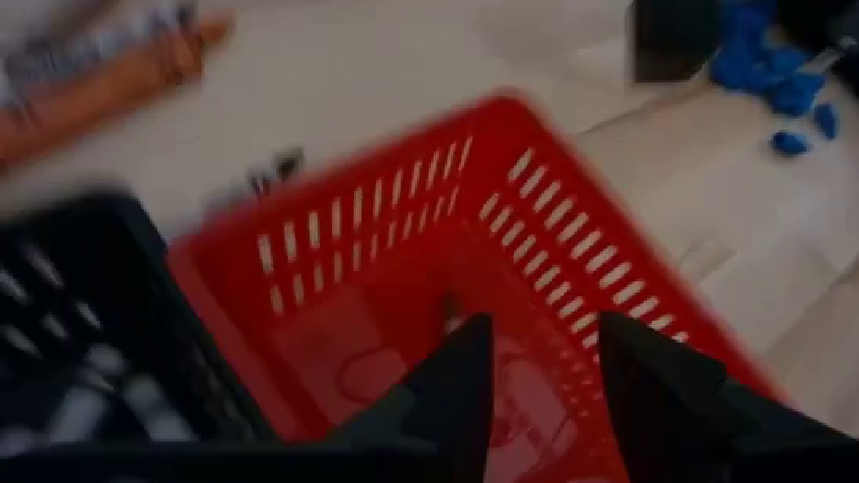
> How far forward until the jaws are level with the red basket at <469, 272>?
Still 0.08 m.
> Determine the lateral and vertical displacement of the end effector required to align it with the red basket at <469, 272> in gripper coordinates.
Shift 0.02 m left and 0.02 m down.
